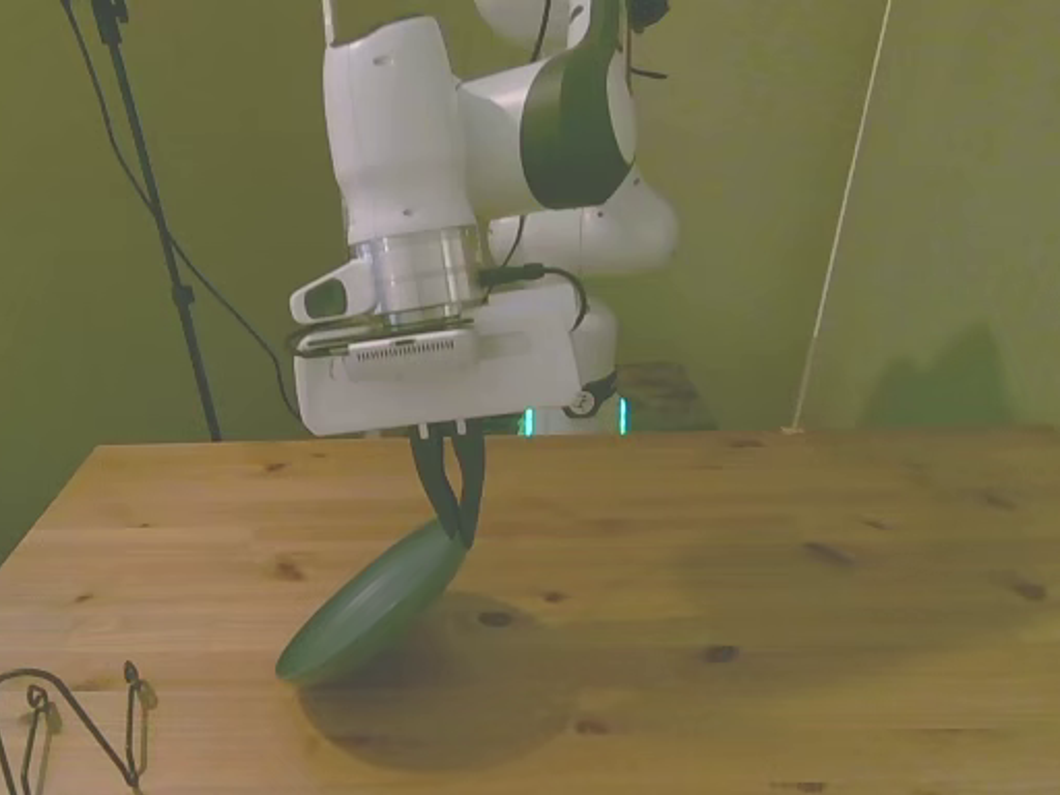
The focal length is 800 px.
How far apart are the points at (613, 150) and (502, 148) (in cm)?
7.3
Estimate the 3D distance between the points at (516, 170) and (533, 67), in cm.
6.4
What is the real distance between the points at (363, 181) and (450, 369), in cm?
13.0
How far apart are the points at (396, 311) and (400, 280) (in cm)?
2.4
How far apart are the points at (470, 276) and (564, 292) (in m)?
0.063
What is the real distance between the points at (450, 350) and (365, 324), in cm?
5.9
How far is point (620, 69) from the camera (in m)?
0.524
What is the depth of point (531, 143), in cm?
51.7
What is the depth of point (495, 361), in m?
0.535
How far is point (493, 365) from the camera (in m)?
0.536
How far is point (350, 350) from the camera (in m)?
0.553
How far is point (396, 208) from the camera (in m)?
0.493
